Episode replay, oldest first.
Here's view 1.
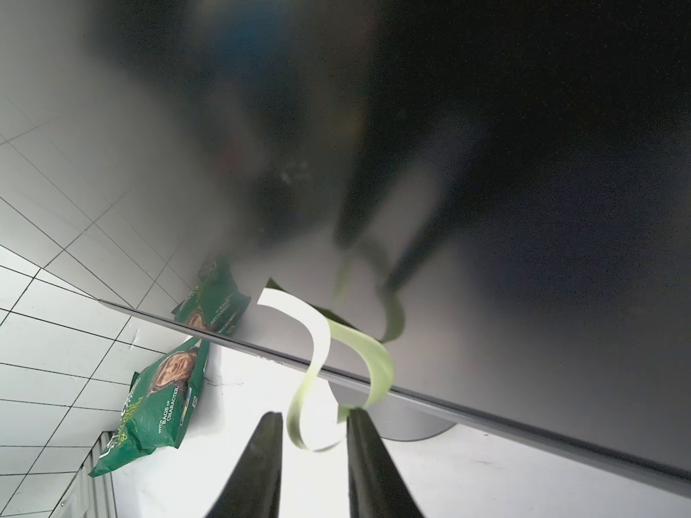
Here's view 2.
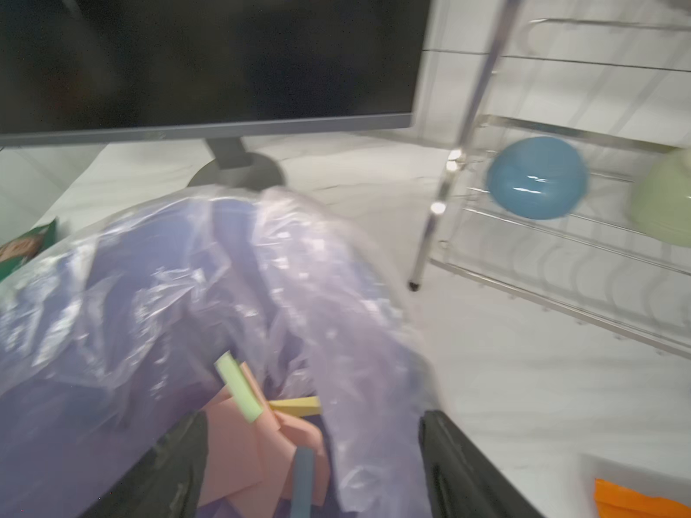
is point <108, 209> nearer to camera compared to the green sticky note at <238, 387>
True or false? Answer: False.
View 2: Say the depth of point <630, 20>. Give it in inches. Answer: 14.7
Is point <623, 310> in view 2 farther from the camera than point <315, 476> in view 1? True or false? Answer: True.
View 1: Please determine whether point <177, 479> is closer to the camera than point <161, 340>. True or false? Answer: True.
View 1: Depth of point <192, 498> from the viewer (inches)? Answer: 16.0
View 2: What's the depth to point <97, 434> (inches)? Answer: 7.7
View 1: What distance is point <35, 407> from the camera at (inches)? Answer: 19.0
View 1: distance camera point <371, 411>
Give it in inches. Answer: 13.0
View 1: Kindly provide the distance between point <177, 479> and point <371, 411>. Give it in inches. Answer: 14.0
